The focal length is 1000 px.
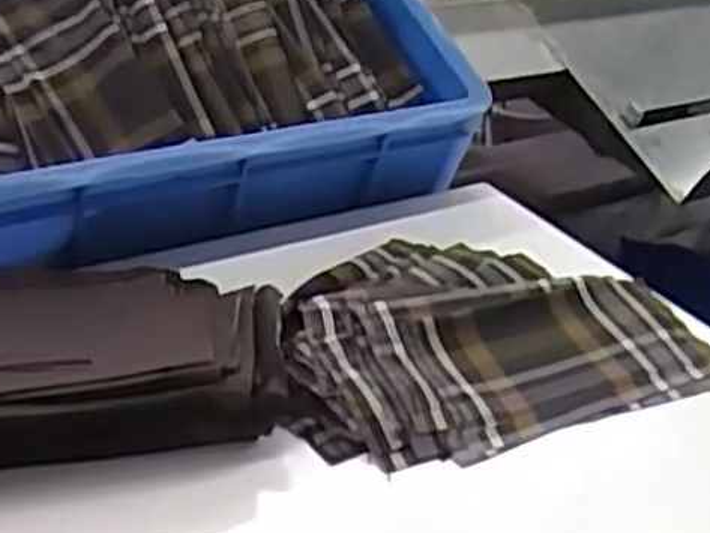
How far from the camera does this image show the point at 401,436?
1.674 feet

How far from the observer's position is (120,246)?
26.96 inches

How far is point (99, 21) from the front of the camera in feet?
2.360

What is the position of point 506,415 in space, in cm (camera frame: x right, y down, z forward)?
(8.2, 8.0, 53.2)

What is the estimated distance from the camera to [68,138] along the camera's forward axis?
697mm

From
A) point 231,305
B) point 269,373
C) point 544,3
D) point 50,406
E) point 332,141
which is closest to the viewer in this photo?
point 50,406

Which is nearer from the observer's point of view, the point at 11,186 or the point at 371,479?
the point at 371,479

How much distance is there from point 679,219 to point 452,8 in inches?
19.51

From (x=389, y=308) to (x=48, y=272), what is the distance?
0.219 m

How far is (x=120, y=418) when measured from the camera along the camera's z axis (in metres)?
0.484

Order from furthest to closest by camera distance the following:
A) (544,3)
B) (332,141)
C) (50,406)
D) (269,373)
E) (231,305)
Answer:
(544,3)
(332,141)
(231,305)
(269,373)
(50,406)

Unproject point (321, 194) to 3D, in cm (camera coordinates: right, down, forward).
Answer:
(-2.4, -5.3, 73.3)

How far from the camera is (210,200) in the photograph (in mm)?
694

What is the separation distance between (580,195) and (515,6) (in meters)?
0.743

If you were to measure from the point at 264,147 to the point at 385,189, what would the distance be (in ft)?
0.400

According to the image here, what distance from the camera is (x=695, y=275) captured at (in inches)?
53.84

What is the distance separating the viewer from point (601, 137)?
1.135 m

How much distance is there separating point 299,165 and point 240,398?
0.885 feet

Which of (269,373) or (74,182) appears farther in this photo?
(74,182)

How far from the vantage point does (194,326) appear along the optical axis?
555 mm

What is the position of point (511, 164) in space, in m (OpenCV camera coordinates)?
(0.332, -0.217, 2.100)

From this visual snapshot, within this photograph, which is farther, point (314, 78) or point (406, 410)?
point (314, 78)

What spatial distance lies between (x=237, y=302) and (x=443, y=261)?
0.465 feet
